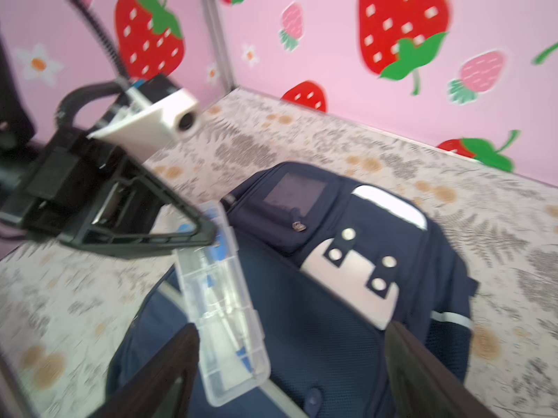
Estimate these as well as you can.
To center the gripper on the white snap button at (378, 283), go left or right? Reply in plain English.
To reach the white snap button at (378, 283), the hand has to go right.
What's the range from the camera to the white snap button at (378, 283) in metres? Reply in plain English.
The white snap button at (378, 283) sits 0.277 m from the camera.
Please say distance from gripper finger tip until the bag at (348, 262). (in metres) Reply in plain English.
The gap between the jaw tips and the bag at (348, 262) is about 0.211 m.
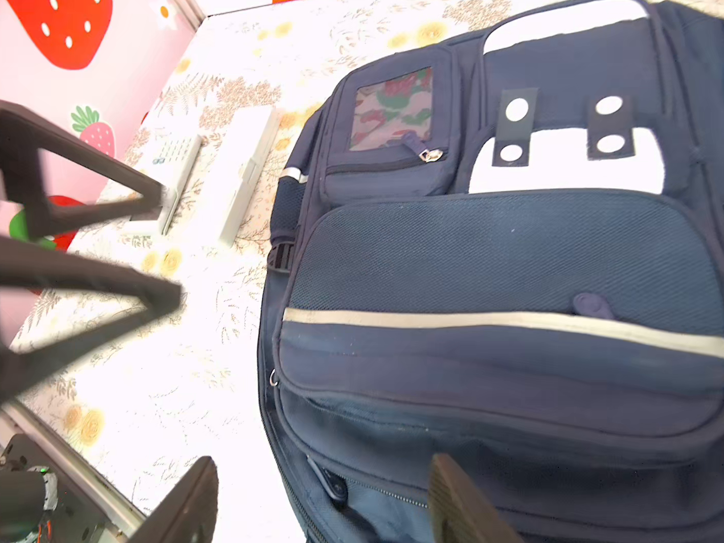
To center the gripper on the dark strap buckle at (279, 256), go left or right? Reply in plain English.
To reach the dark strap buckle at (279, 256), the hand has to go left.
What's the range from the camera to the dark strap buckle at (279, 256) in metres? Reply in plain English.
The dark strap buckle at (279, 256) sits 0.332 m from the camera.
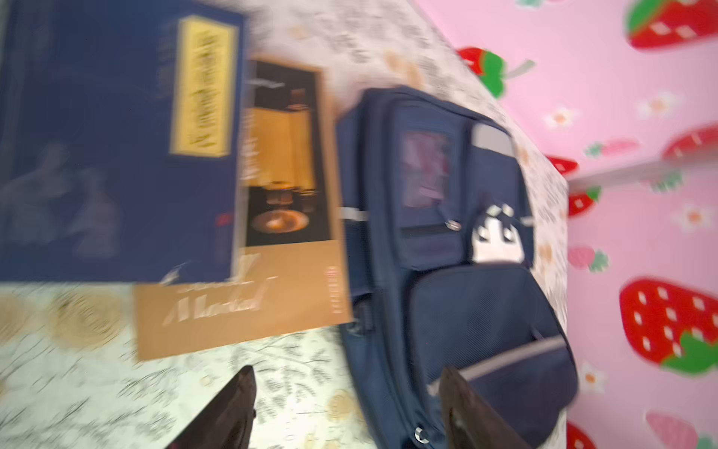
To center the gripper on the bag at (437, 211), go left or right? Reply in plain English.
To reach the bag at (437, 211), the hand has to go right.
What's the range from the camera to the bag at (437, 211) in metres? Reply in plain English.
The bag at (437, 211) sits 0.283 m from the camera.
